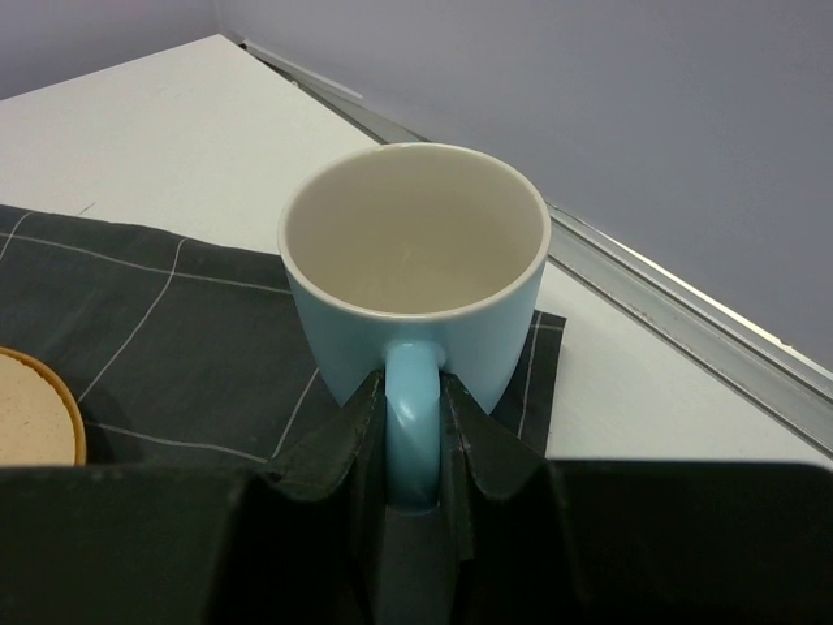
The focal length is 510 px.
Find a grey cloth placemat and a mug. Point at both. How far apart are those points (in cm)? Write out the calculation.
Grey cloth placemat: at (172, 335), depth ≈ 25.3 cm
Mug: at (414, 244), depth ≈ 18.7 cm
Difference across the image ≈ 12.5 cm
Depth difference = 25.3 - 18.7 = 6.6 cm
Straight-line distance = √(difference across the image² + depth difference²) = √(12.5² + 6.6²) = 14.1 cm
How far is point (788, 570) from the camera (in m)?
0.029
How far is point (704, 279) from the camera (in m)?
0.270
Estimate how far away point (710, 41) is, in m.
0.208
